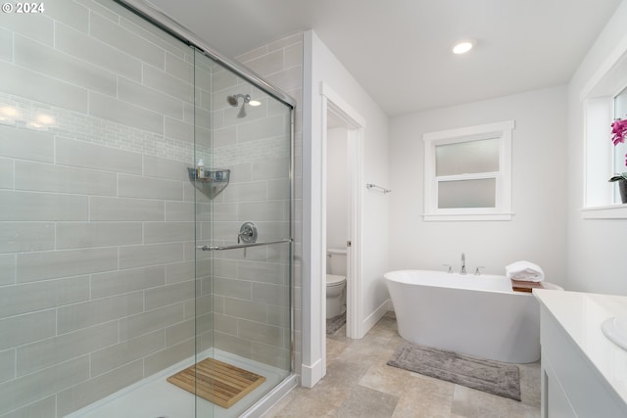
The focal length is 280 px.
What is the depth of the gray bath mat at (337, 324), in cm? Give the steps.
Edge pixels: (344, 312), (327, 334)
True span ≈ 31.0 cm
Span in pixels = √((344 − 327)² + (334 − 312)²) = 28 px
Depth = focal length × true span ÷ span in pixels = 280 × 31.0 ÷ 28 = 310.0 cm
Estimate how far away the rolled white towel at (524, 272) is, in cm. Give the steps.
Edge pixels: (505, 269), (543, 272)
True span ≈ 32.7 cm
Span in pixels = √((543 − 505)² + (272 − 269)²) = 38 px
Depth = focal length × true span ÷ span in pixels = 280 × 32.7 ÷ 38 = 240.9 cm
